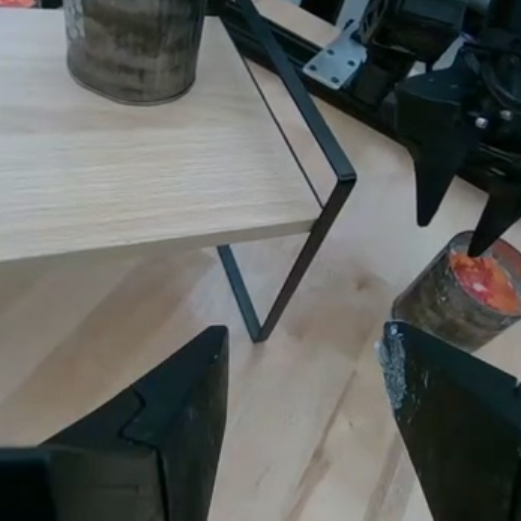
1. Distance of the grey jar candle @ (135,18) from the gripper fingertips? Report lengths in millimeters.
204mm from the fingertips.
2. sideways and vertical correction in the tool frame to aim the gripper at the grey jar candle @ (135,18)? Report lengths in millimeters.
Move the gripper 72mm to the left and 84mm up.
